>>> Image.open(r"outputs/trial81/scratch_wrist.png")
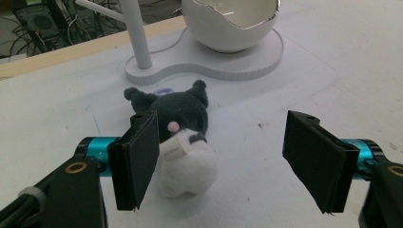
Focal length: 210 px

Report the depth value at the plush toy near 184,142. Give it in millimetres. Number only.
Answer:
168
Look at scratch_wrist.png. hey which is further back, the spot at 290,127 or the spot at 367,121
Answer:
spot at 367,121
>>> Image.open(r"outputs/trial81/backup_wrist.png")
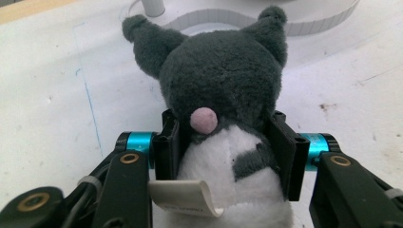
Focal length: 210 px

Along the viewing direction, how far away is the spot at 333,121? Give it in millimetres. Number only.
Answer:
154
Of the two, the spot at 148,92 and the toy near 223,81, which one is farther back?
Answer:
spot at 148,92
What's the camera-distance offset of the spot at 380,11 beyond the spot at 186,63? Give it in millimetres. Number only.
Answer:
128
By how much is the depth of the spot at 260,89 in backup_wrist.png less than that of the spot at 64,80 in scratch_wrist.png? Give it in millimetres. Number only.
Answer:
219
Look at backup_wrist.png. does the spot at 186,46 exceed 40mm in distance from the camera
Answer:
yes
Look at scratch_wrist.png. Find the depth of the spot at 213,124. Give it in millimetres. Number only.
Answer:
247
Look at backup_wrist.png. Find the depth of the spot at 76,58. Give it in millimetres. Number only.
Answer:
203
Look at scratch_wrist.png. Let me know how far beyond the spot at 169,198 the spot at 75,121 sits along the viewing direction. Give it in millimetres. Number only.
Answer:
55
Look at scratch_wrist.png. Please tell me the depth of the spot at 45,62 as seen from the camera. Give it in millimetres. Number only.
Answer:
350
